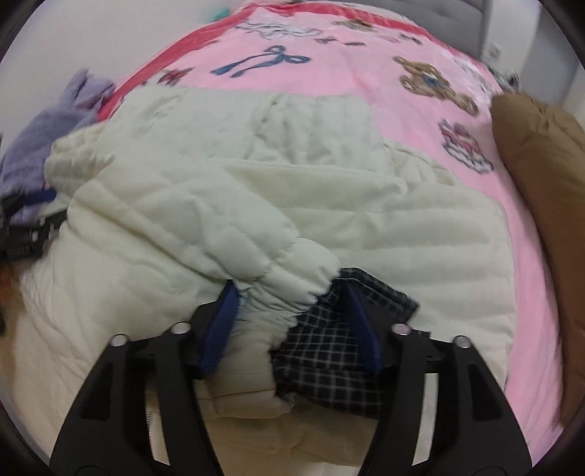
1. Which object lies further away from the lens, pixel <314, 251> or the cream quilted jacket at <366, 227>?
The cream quilted jacket at <366, 227>.
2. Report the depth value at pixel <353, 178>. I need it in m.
~0.134 m.
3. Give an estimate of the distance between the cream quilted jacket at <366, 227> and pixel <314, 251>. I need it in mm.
~43 mm.
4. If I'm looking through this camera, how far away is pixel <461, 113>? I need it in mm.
~277 mm.
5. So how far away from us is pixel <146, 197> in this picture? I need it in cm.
~10.2 cm.
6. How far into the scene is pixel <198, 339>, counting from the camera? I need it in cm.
~7.0 cm.
